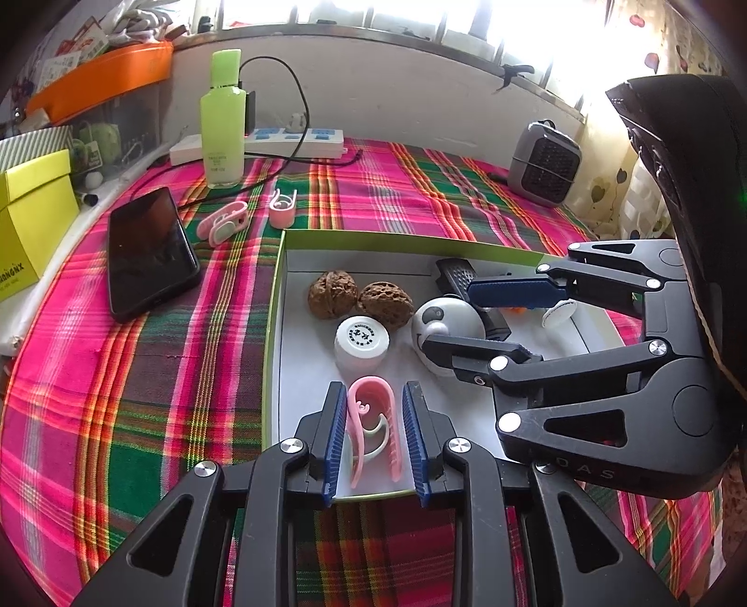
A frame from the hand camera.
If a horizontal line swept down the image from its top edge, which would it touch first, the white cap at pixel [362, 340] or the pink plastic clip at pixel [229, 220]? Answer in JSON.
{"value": "the pink plastic clip"}
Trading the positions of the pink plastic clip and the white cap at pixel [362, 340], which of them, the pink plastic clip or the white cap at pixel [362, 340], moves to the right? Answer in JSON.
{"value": "the pink plastic clip"}
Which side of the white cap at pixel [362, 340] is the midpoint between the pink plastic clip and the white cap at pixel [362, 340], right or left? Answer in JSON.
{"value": "left"}
